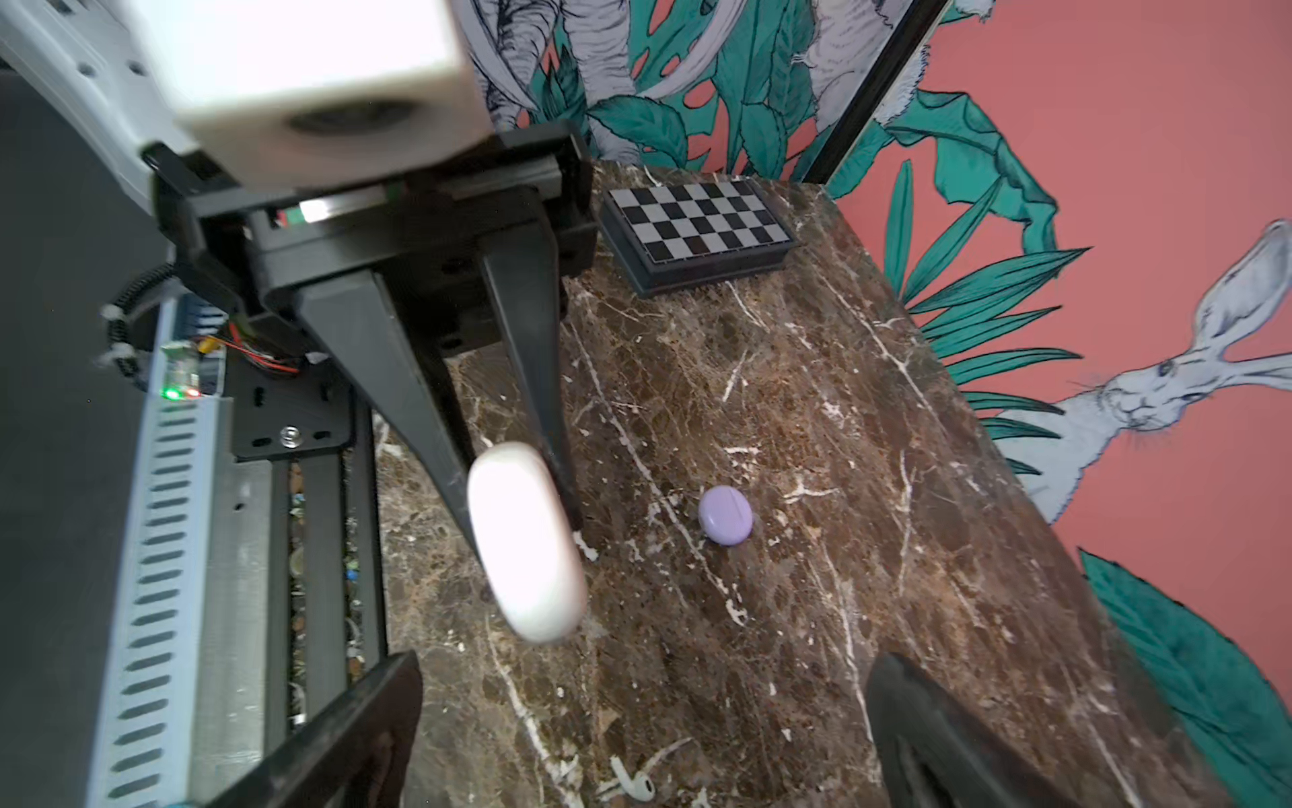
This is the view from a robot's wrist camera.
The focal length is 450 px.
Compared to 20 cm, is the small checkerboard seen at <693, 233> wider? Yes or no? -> no
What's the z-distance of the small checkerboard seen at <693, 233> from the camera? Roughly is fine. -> Its depth is about 54 cm.
